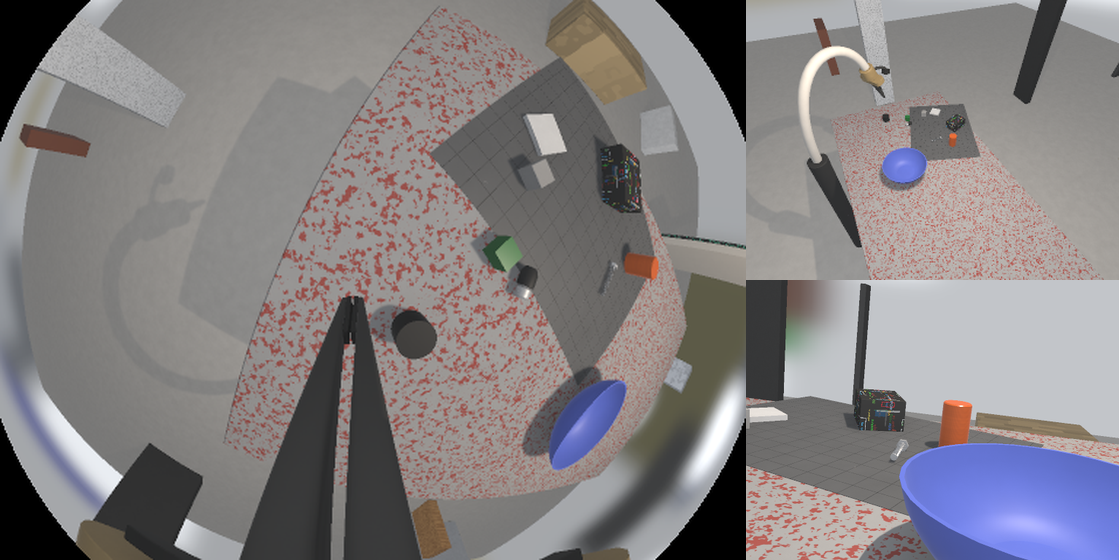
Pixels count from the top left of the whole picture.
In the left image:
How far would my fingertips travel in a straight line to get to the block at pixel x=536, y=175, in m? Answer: 0.218 m
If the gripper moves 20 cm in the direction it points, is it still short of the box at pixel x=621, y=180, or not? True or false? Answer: false
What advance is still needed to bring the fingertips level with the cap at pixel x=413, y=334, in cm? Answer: 5.0 cm
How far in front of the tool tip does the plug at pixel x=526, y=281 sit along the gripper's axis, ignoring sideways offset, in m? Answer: 0.082 m
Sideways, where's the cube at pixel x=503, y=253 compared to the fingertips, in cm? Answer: right: 13.1 cm
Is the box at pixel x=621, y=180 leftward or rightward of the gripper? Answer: right
